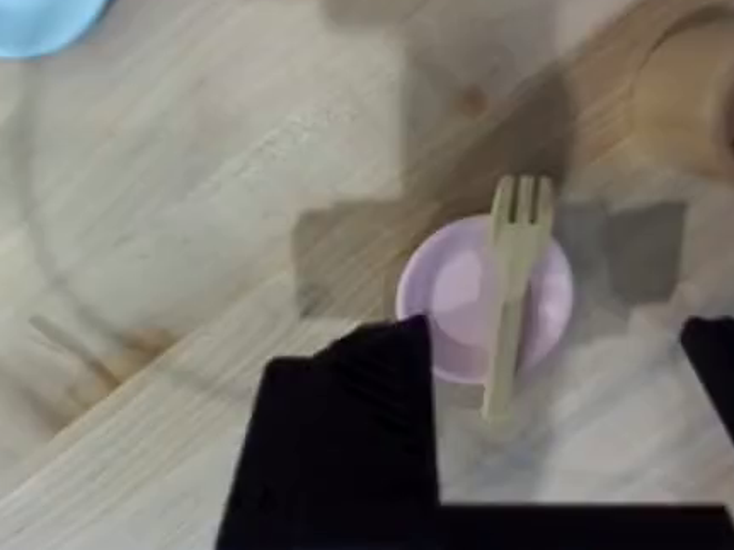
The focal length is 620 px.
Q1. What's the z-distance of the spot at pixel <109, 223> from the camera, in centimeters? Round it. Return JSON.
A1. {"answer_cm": 26}

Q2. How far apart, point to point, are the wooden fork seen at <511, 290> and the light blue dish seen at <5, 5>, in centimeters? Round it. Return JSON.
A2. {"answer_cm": 22}

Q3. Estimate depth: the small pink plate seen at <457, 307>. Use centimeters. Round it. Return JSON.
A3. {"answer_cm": 28}

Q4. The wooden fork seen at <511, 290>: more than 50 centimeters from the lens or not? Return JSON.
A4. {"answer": false}

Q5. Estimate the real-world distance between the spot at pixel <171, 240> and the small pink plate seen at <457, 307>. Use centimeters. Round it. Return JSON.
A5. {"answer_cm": 13}

